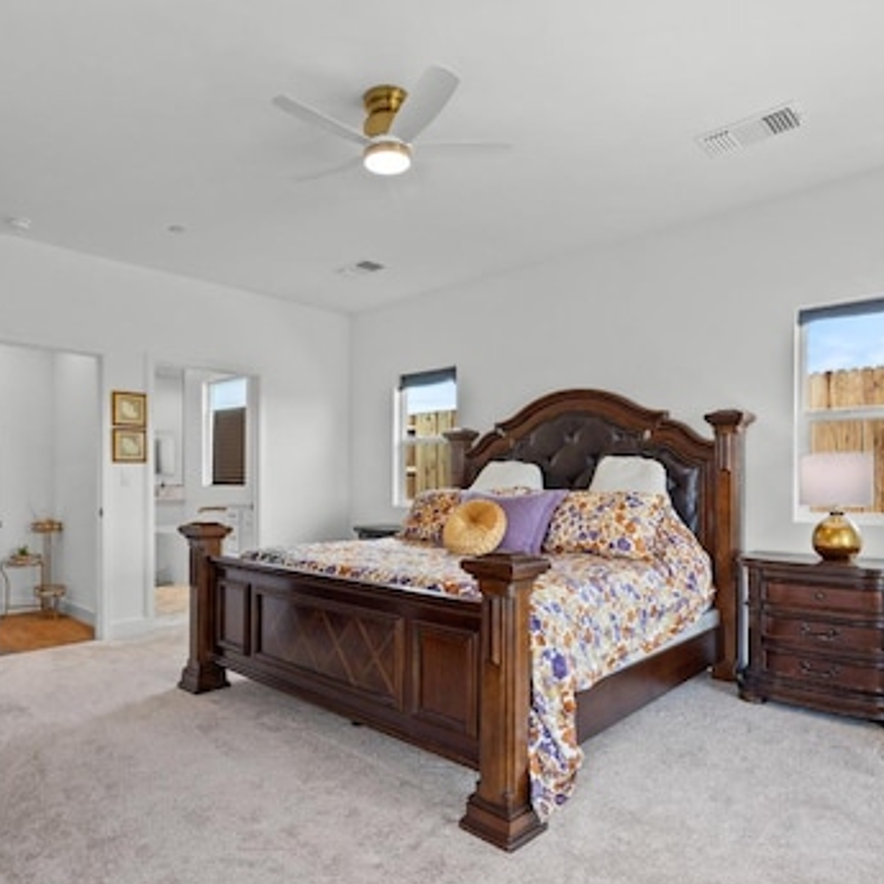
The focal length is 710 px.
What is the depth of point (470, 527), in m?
3.42
